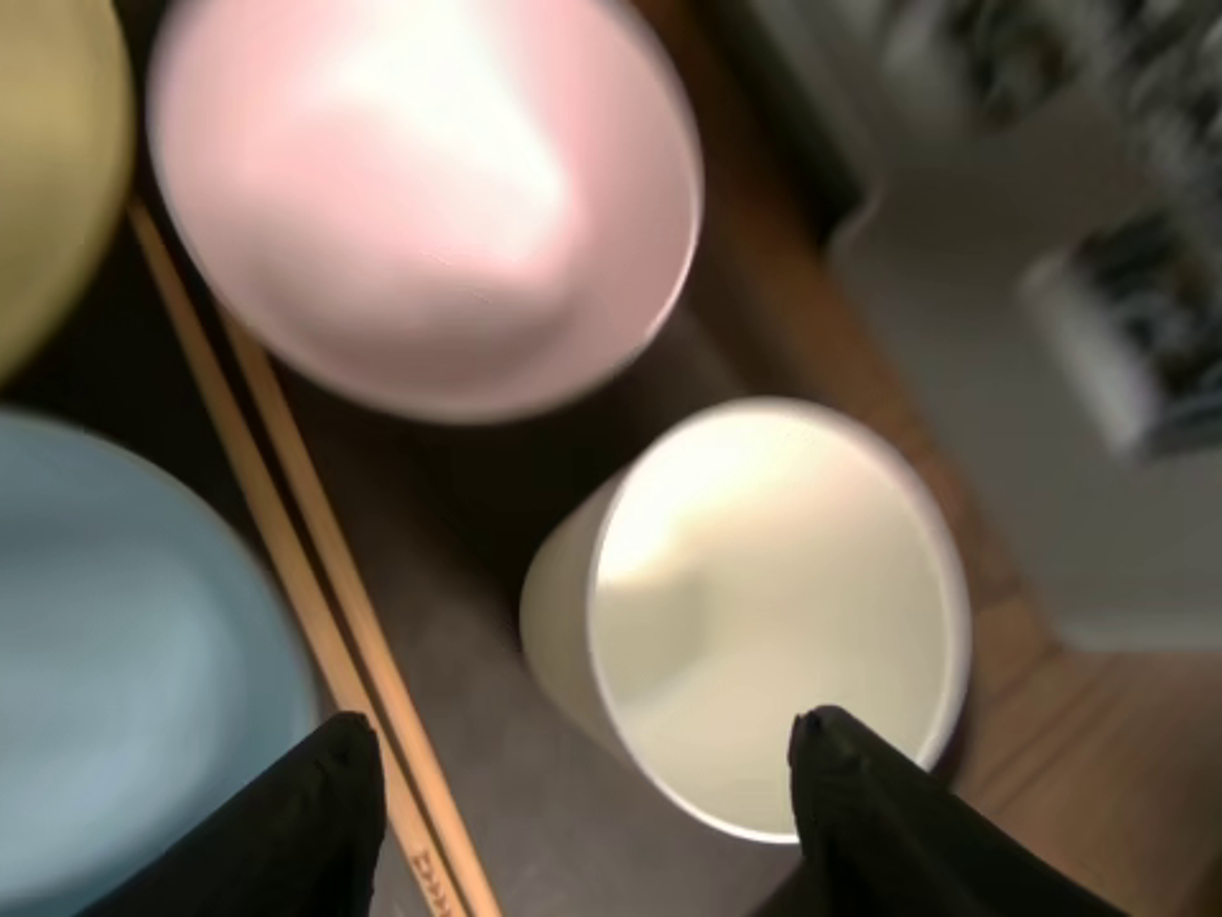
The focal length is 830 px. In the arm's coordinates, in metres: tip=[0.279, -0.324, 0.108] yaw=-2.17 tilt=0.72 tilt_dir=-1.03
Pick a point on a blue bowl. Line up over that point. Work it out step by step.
Blue bowl: at (39, 678)
Spot straight below the gripper: (409, 680)
Gap right in the image ~ -0.080 m
Gap up in the image ~ 0.001 m
Image right, in the arm's axes = (cos(yaw), sin(yaw)) = (cos(-2.17), sin(-2.17)) = (-0.564, -0.826)
Image up, in the arm's axes = (-sin(yaw), cos(yaw)) = (0.826, -0.564)
Move = gap right * image right + gap up * image up = -0.080 * (-0.564, -0.826) + 0.001 * (0.826, -0.564) = (0.046, 0.066) m
Target = tip + move = (0.279, -0.324) + (0.046, 0.066) = (0.325, -0.258) m
Distance to move = sqrt(0.046**2 + 0.066**2) = 0.080 m
Already lined up (within 0.02 m)? 0.080 >= 0.02, so no
